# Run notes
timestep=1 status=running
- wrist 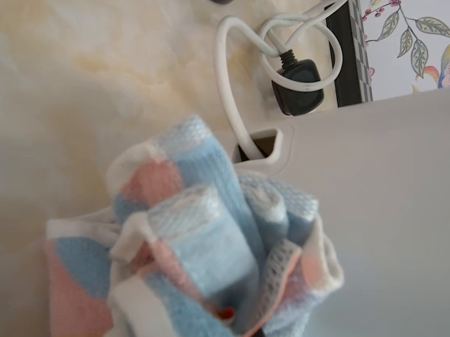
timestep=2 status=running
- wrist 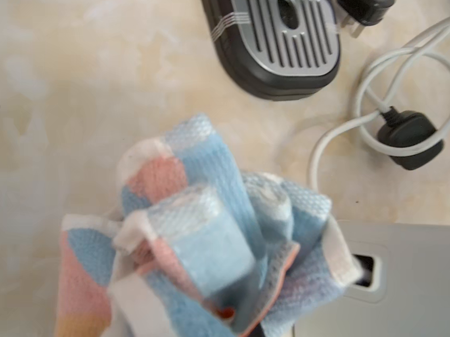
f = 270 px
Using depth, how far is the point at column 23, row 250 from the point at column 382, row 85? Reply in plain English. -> I'd say 335mm.
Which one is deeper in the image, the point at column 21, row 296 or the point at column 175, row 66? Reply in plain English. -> the point at column 175, row 66
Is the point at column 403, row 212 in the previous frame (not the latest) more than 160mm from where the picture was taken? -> No
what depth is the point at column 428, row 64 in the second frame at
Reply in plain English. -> Roughly 336mm from the viewpoint.
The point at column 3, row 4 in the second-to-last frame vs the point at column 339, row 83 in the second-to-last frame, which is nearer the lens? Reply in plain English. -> Should be the point at column 3, row 4 in the second-to-last frame.
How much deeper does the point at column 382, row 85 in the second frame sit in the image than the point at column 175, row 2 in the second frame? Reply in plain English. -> 96mm behind.
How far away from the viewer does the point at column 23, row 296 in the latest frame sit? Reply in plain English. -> That's 132mm.
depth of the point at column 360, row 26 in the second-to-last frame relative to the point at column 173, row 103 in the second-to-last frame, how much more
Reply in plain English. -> Estimated 387mm.
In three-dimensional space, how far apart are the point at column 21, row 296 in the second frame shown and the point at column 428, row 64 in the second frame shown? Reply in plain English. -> roughly 449mm
